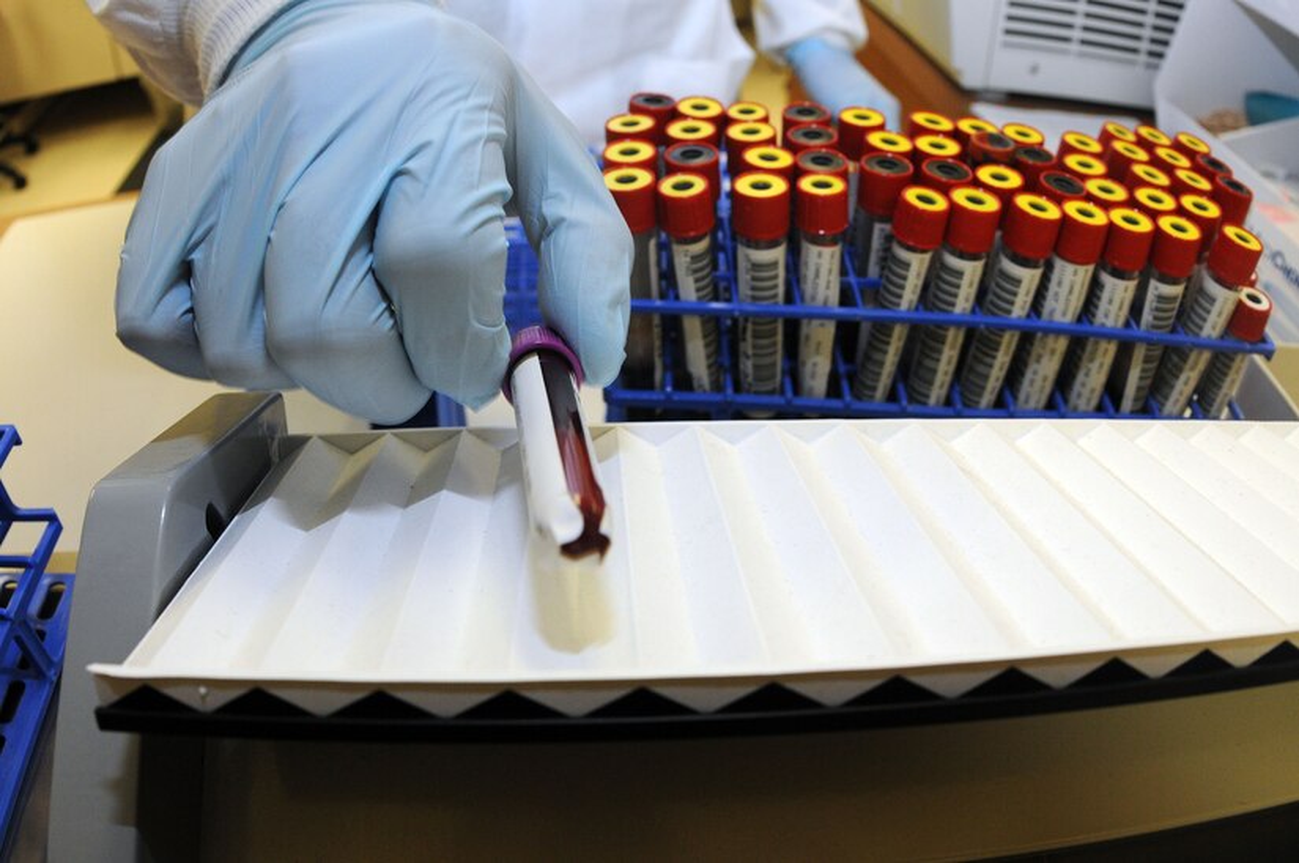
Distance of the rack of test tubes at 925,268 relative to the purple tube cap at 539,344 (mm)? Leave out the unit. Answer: 156
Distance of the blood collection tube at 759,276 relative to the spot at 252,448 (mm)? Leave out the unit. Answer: 174
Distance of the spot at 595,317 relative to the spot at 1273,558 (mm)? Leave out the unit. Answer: 180
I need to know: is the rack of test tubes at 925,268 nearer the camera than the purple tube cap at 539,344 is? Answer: Nope
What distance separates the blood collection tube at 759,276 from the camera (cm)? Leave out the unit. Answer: 36.6
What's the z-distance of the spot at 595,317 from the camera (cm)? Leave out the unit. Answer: 28.8
